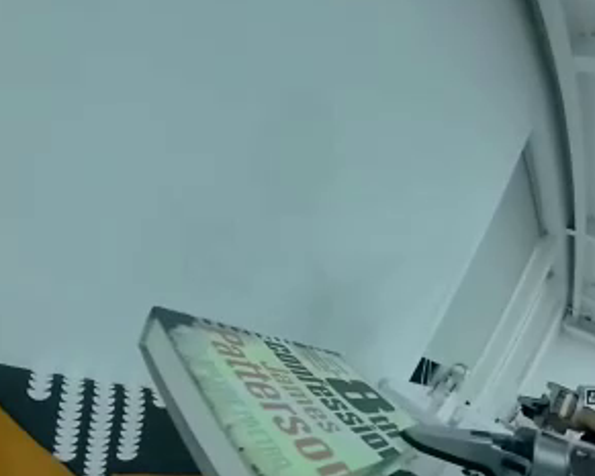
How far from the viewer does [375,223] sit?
3.268 feet

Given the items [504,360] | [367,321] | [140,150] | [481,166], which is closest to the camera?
[140,150]

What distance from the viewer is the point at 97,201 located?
1.851 ft

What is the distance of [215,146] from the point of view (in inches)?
26.80

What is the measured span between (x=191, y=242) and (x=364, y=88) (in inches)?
24.19

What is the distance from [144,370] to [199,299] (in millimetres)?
208

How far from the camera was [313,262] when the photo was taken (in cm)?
88.1

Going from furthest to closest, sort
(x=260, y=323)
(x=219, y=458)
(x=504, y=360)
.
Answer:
(x=504, y=360) → (x=260, y=323) → (x=219, y=458)

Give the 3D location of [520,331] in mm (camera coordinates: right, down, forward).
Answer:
(2290, 833, 2571)

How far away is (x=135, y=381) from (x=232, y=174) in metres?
0.507

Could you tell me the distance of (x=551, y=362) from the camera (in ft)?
12.070

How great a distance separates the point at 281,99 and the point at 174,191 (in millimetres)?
316

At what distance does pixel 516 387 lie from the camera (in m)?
3.422

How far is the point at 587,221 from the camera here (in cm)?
245.9

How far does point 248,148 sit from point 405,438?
659 mm

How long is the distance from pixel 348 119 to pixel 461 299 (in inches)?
62.28

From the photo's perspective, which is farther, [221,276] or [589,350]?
[589,350]

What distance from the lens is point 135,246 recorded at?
0.614m

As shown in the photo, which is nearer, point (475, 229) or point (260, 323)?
point (260, 323)

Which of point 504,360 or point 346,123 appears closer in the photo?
point 346,123

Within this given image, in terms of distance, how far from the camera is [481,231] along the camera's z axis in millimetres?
1470

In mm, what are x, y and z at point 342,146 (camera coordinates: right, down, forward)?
(116, -252, 863)

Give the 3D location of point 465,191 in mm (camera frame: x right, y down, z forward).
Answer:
(716, -242, 1280)
